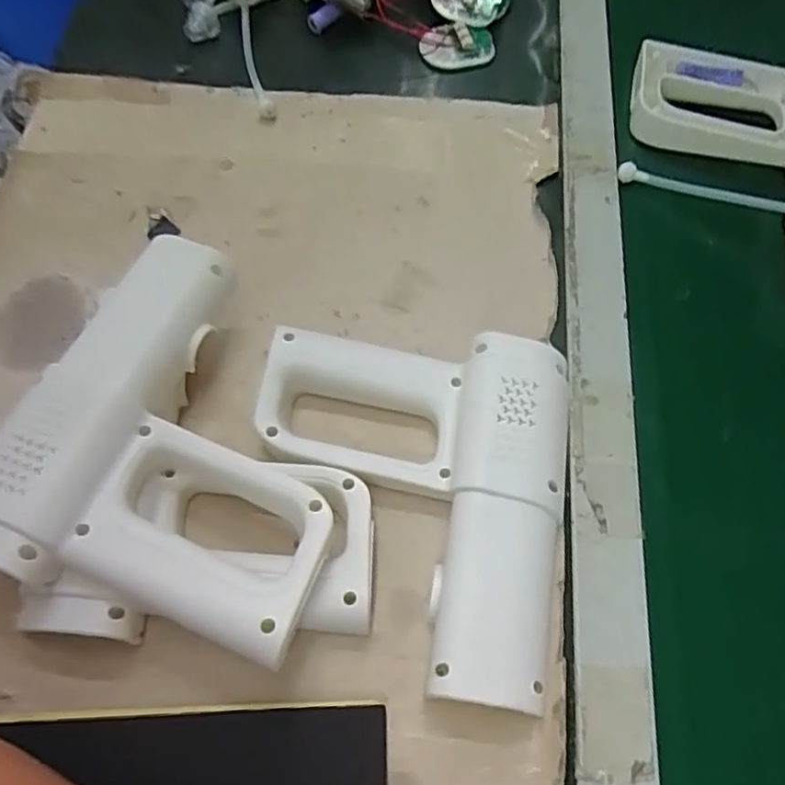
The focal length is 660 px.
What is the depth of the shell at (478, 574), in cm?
36.3
